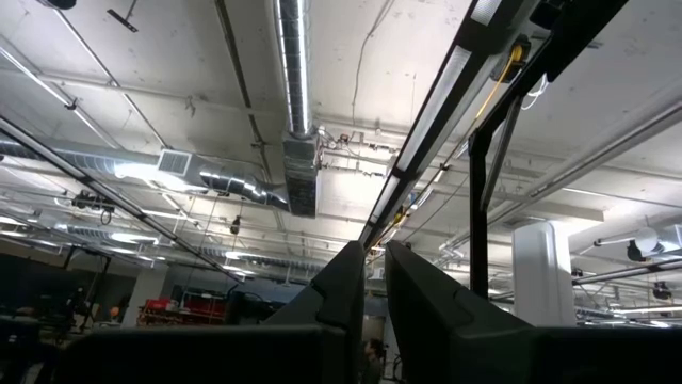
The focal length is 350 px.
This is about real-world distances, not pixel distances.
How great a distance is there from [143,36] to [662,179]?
4.72 meters

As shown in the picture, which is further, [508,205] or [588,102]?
[508,205]

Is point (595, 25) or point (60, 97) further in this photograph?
point (60, 97)

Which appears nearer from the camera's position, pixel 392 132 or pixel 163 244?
pixel 392 132

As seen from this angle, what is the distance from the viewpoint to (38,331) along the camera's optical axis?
11.469ft

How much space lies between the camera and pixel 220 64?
2714 mm

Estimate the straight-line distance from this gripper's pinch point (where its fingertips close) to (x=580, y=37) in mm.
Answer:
757

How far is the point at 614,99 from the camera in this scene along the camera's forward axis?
8.190 ft

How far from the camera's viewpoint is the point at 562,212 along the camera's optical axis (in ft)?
12.69

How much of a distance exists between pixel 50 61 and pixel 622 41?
14.122ft

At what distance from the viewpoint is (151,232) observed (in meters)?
5.61

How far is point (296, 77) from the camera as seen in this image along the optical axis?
2289 mm

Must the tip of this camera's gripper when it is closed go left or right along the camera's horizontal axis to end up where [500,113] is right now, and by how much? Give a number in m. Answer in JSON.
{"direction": "right", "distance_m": 0.402}

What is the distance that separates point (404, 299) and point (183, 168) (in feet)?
13.05

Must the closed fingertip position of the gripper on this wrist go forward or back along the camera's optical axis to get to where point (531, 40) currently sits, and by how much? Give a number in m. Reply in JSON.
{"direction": "forward", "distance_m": 1.662}

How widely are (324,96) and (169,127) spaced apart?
1.76m

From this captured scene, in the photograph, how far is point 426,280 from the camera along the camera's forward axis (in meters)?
0.08

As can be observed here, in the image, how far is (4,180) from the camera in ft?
15.95

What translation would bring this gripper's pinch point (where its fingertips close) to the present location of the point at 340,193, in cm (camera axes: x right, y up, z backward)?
(-5.3, 3.6, -413.4)

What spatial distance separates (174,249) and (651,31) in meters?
6.19

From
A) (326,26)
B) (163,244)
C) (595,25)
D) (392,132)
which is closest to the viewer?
(595,25)

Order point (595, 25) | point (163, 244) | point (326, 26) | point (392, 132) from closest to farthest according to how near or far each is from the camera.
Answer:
point (595, 25)
point (326, 26)
point (392, 132)
point (163, 244)

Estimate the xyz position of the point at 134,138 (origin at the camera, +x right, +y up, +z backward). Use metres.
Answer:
(-2.300, 0.625, -3.765)

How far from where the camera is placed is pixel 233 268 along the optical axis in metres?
5.84

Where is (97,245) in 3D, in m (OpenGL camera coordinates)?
(-4.024, -0.830, -5.579)

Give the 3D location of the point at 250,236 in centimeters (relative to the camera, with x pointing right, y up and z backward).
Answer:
(-157.7, -69.9, -585.4)

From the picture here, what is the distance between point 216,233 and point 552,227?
16.184 feet
